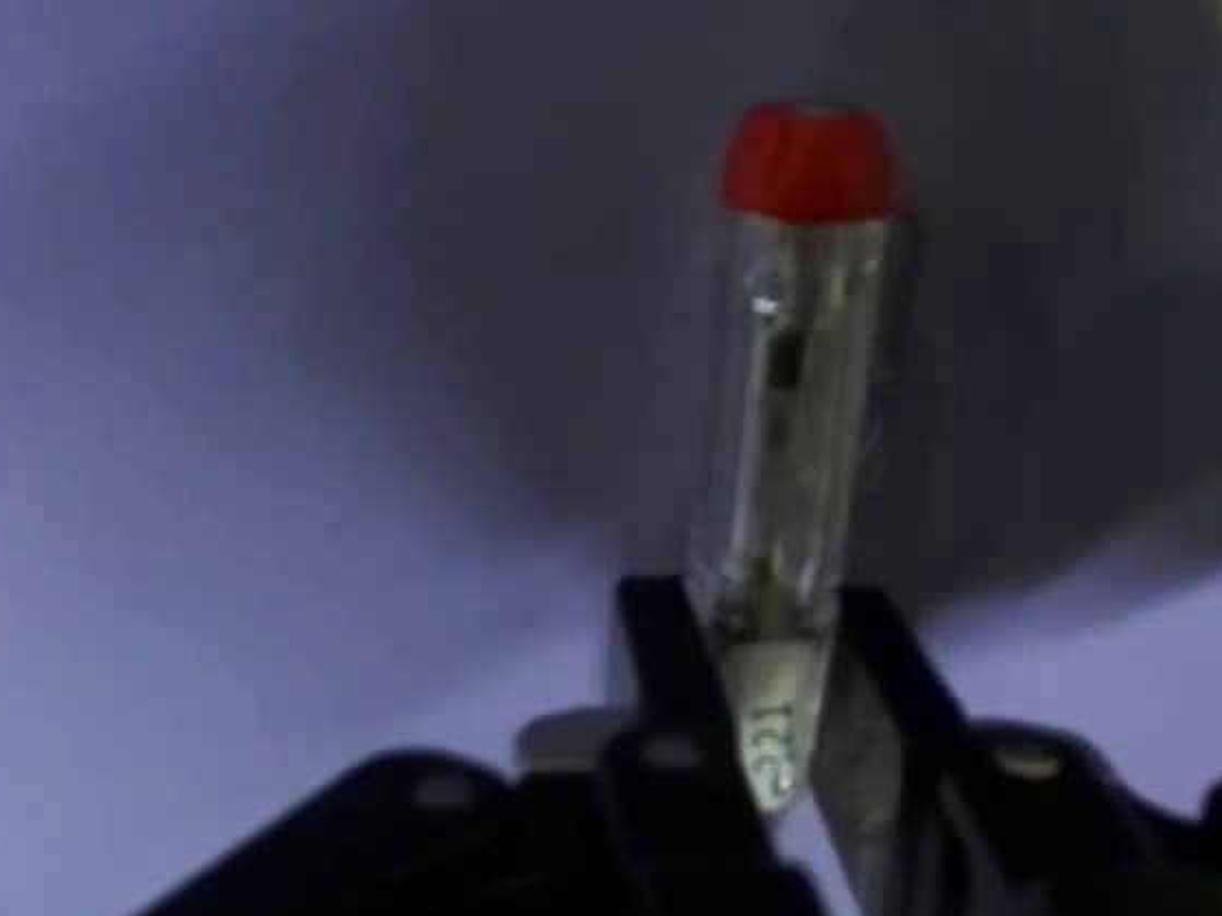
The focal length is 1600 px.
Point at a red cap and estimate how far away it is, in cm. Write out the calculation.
Location: (807, 151)
Edges: (724, 163), (890, 163)
Apparent size = 890 - 724 = 166 px
Actual size ≈ 1.5 cm
Distance from the camera = focal length · actual size / apparent size = 1600 · 1.5 / 166 = 14.5 cm
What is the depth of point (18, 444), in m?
0.174
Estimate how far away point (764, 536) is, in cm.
15.6
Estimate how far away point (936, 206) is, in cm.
16.3
